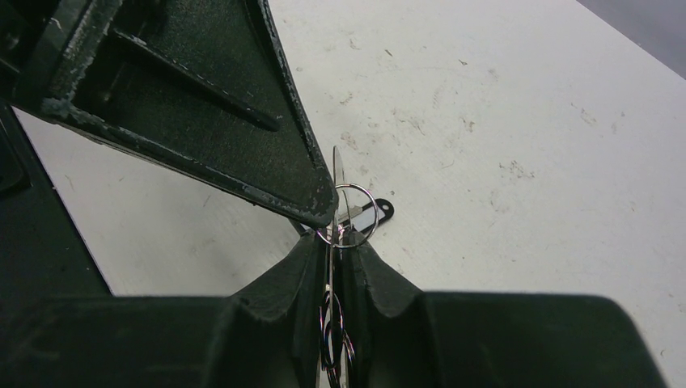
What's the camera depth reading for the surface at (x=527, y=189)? About 34.3 centimeters from the camera.
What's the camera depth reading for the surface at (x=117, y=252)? About 25.3 centimeters from the camera.
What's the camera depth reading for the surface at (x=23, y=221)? About 25.1 centimeters from the camera.
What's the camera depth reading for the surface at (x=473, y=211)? About 32.0 centimeters from the camera.
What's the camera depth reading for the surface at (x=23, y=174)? About 26.3 centimeters from the camera.
